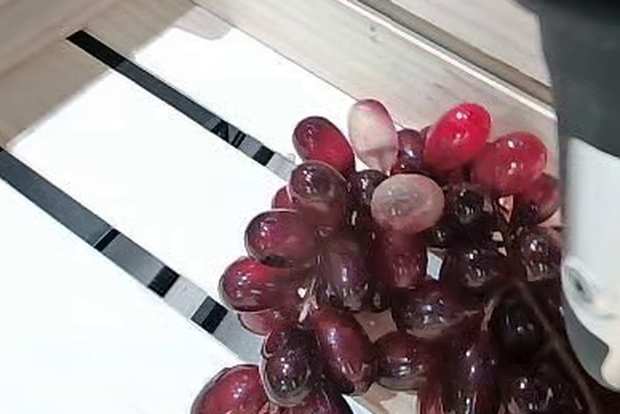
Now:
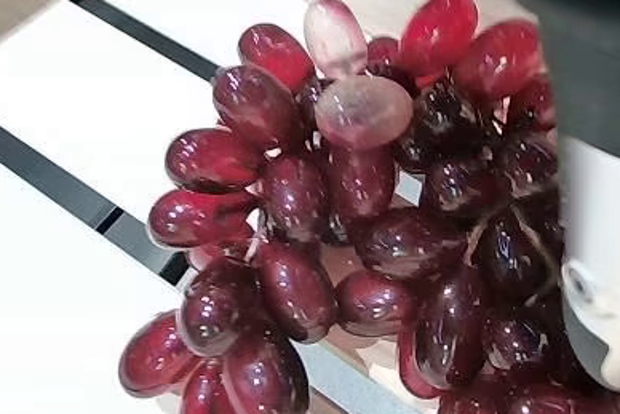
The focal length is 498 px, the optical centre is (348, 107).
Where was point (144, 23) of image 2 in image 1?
[185, 94]
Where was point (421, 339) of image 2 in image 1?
[447, 392]
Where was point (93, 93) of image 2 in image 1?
[144, 160]
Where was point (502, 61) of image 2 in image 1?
[513, 166]
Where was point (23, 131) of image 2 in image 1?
[84, 195]
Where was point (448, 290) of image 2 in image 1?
[468, 351]
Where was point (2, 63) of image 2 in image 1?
[60, 129]
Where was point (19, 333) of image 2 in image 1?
[96, 384]
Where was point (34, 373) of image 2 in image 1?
out of view
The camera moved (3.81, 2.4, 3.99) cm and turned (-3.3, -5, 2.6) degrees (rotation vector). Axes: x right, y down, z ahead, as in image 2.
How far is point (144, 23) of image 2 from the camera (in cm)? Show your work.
In image 1: (185, 94)
Lens distortion: small
With the camera's turn undone = (185, 94) rotated by (3.3, 5, -2.6) degrees = (230, 72)
Disparity in x = 230 − 144 = 86 px
Pixels from centre = 230 − 348 = -118 px
Depth = (focal length × move right − pixels from centre × move ahead) / disparity = (498 × 3.81 − (-118) × 3.99) / 86 = (1897.38 − (-470.82)) / 86 = 2368.2 / 86 = 27.5 cm
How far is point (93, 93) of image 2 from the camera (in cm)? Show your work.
In image 1: (144, 160)
Lens distortion: small
With the camera's turn undone = (144, 160) rotated by (3.3, 5, -2.6) degrees = (196, 138)
Disparity in x = 196 − 93 = 103 px
Pixels from centre = 196 − 348 = -152 px
Depth = (focal length × move right − pixels from centre × move ahead) / disparity = (498 × 3.81 − (-152) × 3.99) / 103 = (1897.38 − (-606.48)) / 103 = 2503.86 / 103 = 24.3 cm
